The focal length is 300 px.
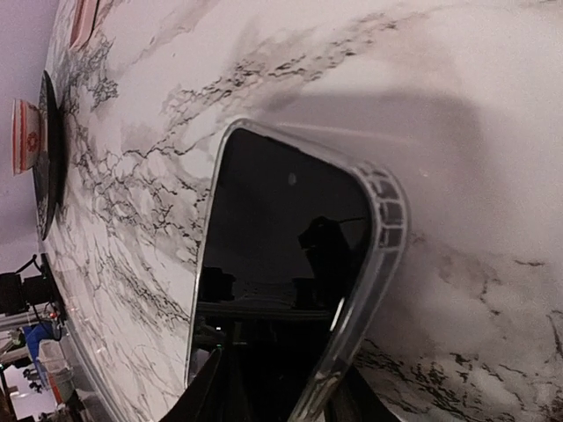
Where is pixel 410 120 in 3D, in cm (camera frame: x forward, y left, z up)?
(7.3, -3.6, 2.4)

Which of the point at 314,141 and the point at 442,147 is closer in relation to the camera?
the point at 442,147

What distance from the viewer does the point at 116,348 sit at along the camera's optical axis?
10.04 inches

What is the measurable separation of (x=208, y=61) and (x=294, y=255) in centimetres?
9.5

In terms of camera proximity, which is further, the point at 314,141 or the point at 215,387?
the point at 314,141

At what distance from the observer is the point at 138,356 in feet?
0.703

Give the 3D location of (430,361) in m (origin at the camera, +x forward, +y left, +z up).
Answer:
(0.073, -0.046, -0.045)

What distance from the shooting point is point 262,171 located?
0.285 ft

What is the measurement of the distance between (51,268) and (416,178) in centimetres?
68.2

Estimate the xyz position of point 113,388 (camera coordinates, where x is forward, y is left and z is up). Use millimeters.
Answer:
(305, 206, -229)

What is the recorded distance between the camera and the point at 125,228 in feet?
0.633

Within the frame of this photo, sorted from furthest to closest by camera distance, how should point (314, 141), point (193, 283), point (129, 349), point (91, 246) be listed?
point (91, 246) > point (129, 349) > point (193, 283) > point (314, 141)

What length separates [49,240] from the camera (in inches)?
18.79

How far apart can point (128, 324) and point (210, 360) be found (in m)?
0.172

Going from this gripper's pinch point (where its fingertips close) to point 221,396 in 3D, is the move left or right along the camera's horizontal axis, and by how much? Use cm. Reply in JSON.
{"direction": "left", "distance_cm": 1.7}

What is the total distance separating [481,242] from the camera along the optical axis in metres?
0.064

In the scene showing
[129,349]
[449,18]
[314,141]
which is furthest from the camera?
[129,349]

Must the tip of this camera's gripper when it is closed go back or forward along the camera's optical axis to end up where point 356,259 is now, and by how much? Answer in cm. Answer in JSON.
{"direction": "back", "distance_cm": 2.7}

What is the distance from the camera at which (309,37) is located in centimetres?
8.9

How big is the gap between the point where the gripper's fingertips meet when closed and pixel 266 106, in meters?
0.089

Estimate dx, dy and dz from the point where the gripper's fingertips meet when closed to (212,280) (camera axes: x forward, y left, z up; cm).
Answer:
(1.2, 2.3, 2.6)

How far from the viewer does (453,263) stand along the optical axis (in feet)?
0.226

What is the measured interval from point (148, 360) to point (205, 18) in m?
0.232

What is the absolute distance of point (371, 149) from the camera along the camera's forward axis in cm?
8.1

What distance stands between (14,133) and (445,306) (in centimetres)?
45.7

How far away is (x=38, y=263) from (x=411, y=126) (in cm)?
83.0

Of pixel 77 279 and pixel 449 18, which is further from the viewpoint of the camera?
pixel 77 279
